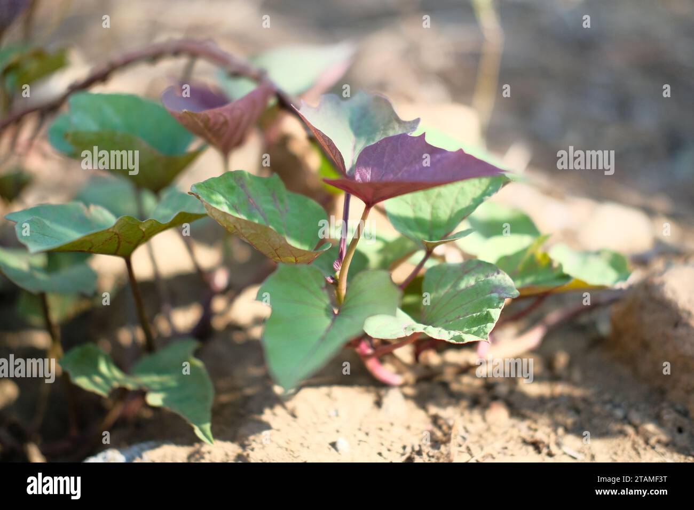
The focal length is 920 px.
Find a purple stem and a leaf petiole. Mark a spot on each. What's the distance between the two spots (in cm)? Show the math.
Purple stem: pixel (342, 233), depth ≈ 38.1 cm
Leaf petiole: pixel (349, 256), depth ≈ 37.8 cm
Gap across the image ≈ 1.0 cm
Depth gap = 38.1 - 37.8 = 0.3 cm
Total distance = sqrt(gap across the image^2 + depth gap^2) = sqrt(1.0^2 + 0.3^2) = 1.0 cm
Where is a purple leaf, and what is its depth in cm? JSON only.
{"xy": [408, 169], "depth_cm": 35.8}
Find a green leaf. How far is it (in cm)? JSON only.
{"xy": [100, 225], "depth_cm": 41.1}
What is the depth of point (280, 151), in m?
0.595
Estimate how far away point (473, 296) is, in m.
0.381
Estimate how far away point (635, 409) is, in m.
0.442
